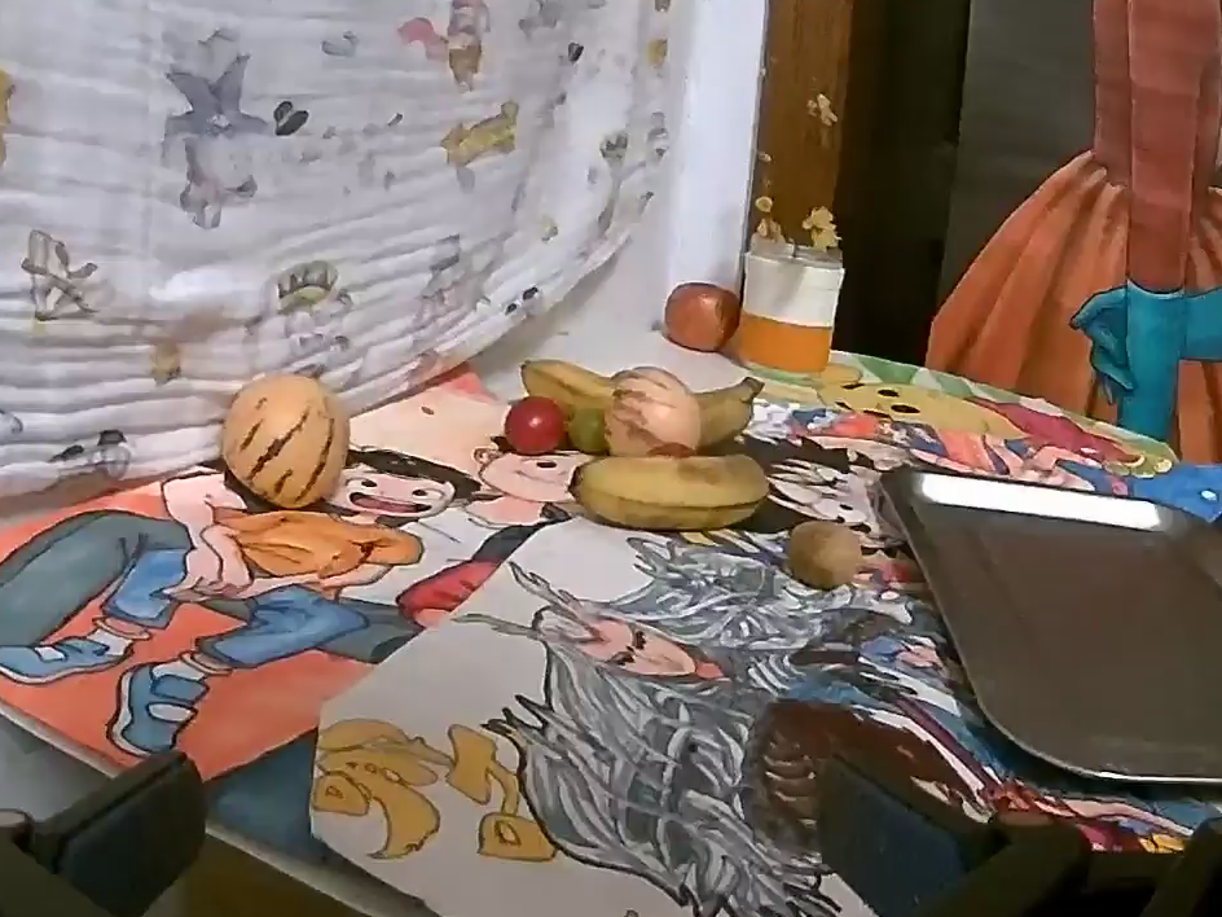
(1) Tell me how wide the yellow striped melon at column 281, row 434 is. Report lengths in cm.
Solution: approximately 5.2 cm
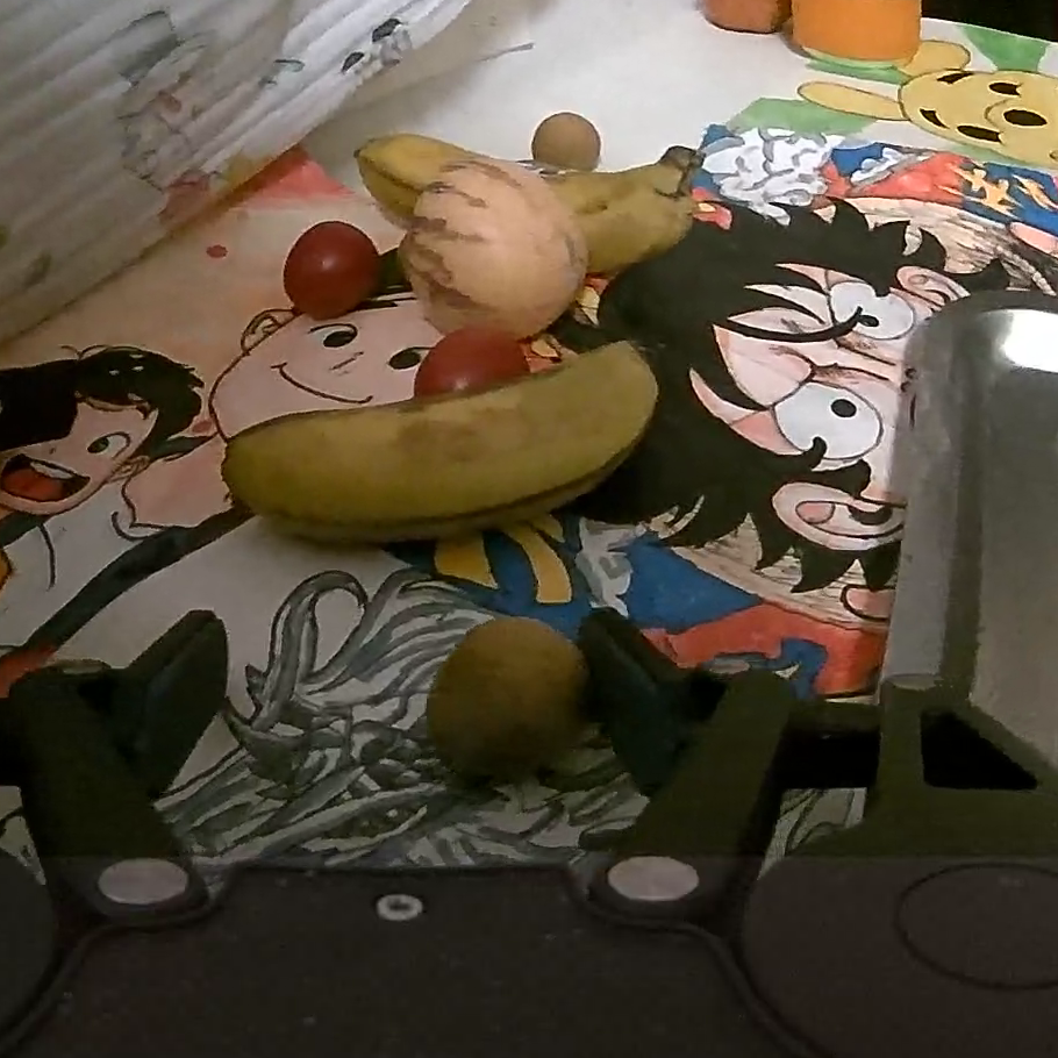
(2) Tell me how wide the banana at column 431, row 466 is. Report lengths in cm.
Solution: approximately 3.0 cm
